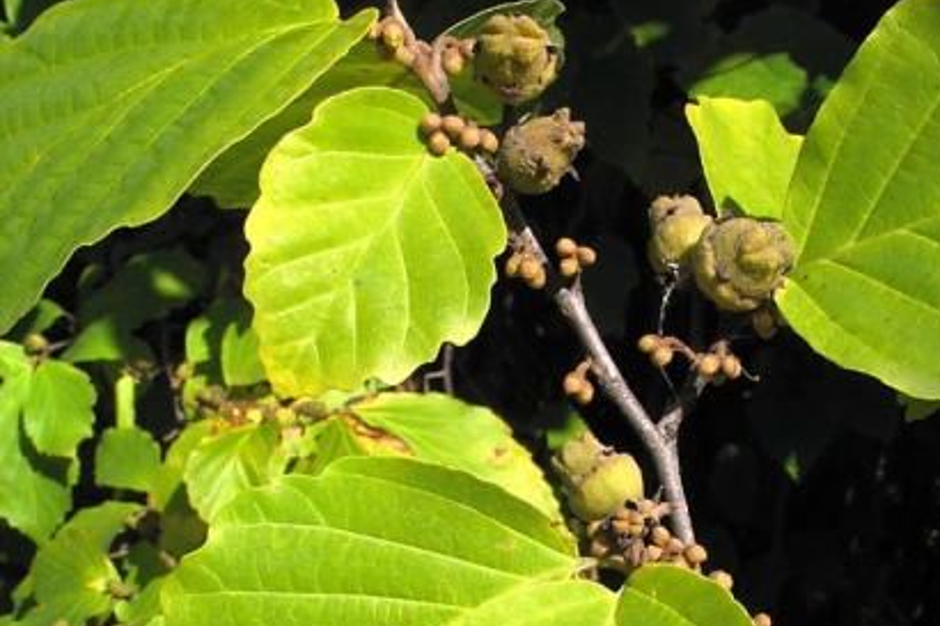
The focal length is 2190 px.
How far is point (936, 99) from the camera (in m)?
0.283
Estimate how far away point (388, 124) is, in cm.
29.4
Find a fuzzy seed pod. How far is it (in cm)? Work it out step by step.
Position in the image: (741, 262)
Edges: (695, 280), (789, 241)
Size in the image = sqrt((789 - 695)^2 + (280 - 241)^2) = 102 px
Physical size ≈ 1.4 cm
Depth = focal length * physical size / size in the image = 2190 * 1.4 / 102 = 30.1 cm
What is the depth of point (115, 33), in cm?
30.2
